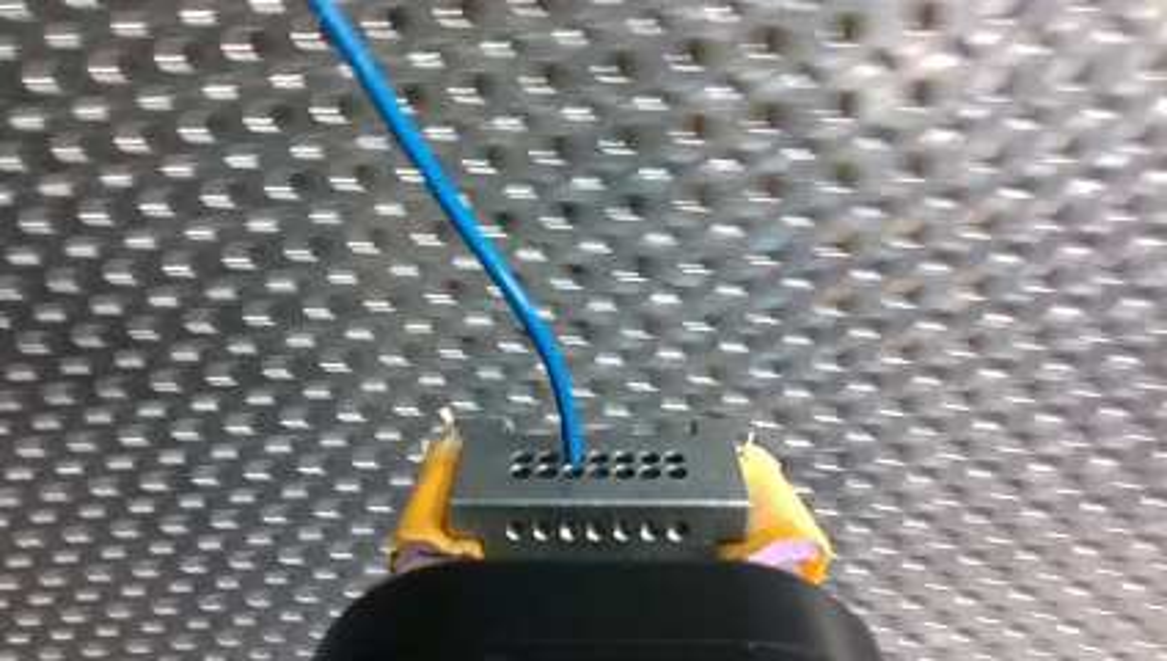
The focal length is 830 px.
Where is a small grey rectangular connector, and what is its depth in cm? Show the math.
Location: (650, 502)
Opposite edges: (452, 490), (747, 490)
Size in the image = 747 - 452 = 295 px
Actual size ≈ 4.4 cm
Depth = focal length × actual size / size in the image = 830 × 4.4 / 295 = 12.4 cm
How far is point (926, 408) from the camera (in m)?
0.275
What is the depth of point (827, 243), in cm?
24.9
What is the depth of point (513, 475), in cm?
12.6
